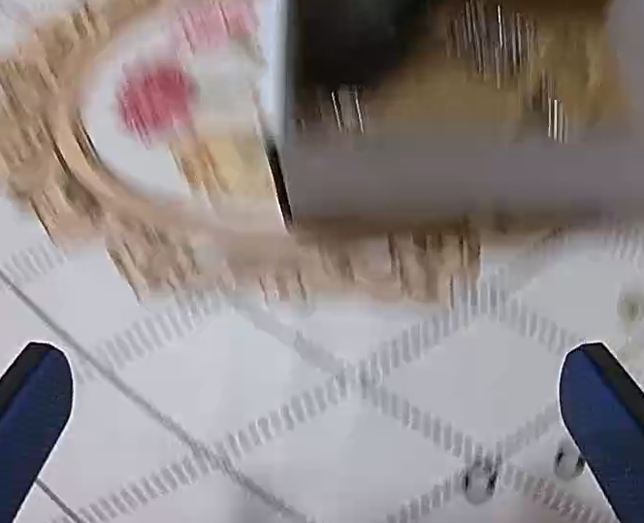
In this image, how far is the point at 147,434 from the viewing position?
21.9cm

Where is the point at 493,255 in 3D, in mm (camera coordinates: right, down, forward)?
(71, -1, 240)

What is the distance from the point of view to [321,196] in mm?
223

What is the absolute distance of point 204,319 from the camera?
235mm

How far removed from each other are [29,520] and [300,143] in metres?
0.185

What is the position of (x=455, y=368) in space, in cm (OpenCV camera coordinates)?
(5.1, 4.2, 22.5)

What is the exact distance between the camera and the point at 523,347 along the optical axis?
226 mm

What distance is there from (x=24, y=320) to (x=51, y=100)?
0.378 ft

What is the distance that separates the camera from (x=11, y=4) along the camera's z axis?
300 mm

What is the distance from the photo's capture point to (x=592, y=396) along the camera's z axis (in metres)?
0.096

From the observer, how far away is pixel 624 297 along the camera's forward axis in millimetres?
231

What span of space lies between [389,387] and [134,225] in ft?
0.415

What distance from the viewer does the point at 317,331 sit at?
0.762 feet

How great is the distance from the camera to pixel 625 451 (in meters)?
0.084

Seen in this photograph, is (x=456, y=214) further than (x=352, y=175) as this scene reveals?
Yes

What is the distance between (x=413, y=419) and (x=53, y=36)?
0.879 ft

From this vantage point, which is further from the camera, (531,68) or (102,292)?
(531,68)

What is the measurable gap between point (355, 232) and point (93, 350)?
4.69 inches

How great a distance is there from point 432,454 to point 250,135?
15.7 cm

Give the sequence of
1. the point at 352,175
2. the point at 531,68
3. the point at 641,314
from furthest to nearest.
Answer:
the point at 531,68 → the point at 641,314 → the point at 352,175

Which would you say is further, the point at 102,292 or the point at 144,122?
the point at 144,122

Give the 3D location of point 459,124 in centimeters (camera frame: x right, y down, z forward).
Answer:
(6.3, -6.1, 25.9)

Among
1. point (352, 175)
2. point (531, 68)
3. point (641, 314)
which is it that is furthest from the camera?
point (531, 68)
